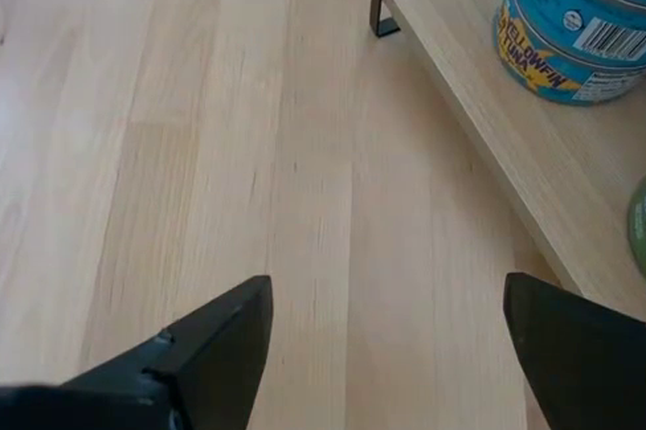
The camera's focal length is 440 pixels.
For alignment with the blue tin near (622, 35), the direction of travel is right.
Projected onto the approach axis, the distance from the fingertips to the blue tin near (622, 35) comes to 9.5 centimetres.
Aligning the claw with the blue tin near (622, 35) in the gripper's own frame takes 10.2 centimetres to the right and 6.5 centimetres up.
